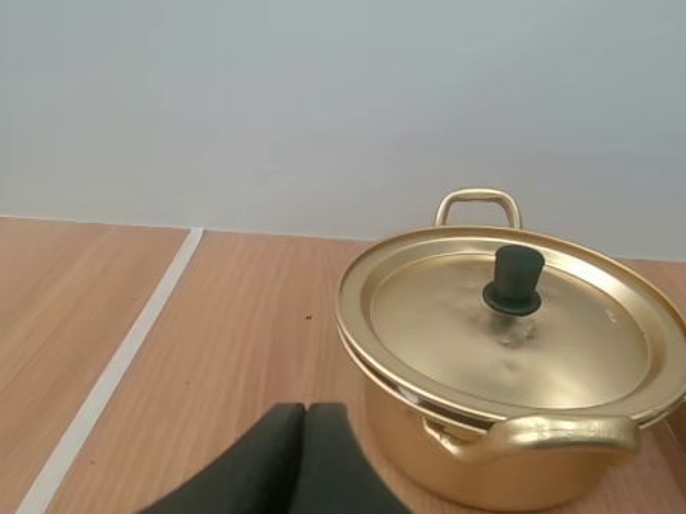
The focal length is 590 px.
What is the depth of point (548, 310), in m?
0.294
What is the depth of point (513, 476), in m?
0.243
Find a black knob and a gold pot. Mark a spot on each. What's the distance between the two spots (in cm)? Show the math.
Black knob: pixel (510, 294), depth ≈ 28.2 cm
Gold pot: pixel (516, 355), depth ≈ 26.1 cm
Offset in the image plane ≈ 2.7 cm
Depth offset = 28.2 − 26.1 = 2.1 cm
Straight-line distance = √(offset in the image plane² + depth offset²) = √(2.7² + 2.1²) = 3.4 cm
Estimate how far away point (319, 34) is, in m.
0.411
